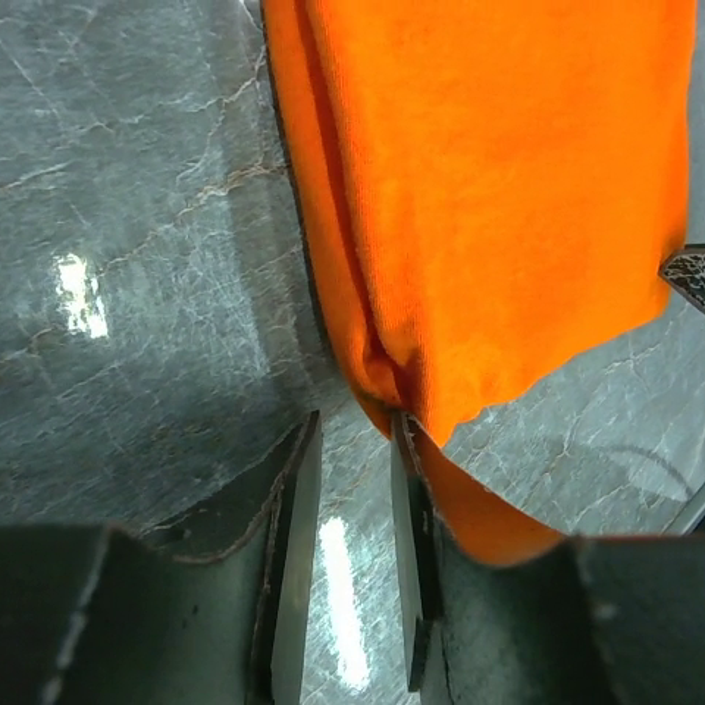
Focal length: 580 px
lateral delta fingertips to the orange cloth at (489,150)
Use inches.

1.5 inches right to line up with the orange cloth.

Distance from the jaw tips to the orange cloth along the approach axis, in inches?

Looks like 2.5 inches.

